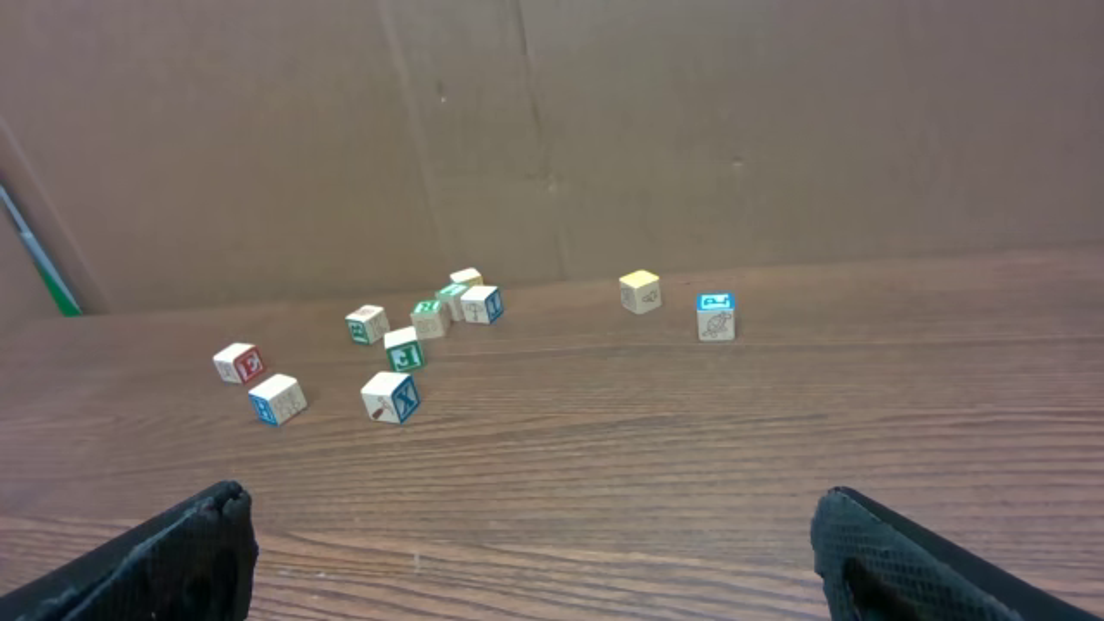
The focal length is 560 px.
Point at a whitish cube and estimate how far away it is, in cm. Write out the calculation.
Position in the image: (715, 302)
Edge pixels: (717, 292), (717, 340)
Size in the image = 340 − 292 = 48 px
Actual size ≈ 4.1 cm
Distance = focal length × actual size / size in the image = 560 × 4.1 / 48 = 47.8 cm
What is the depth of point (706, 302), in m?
0.48
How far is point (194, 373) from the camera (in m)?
0.61
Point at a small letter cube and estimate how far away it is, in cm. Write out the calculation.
Position in the image: (278, 397)
Edge pixels: (257, 412), (299, 385)
Size in the image = √((299 − 257)² + (412 − 385)²) = 50 px
Actual size ≈ 4.0 cm
Distance = focal length × actual size / size in the image = 560 × 4.0 / 50 = 44.8 cm
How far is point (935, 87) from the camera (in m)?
0.49
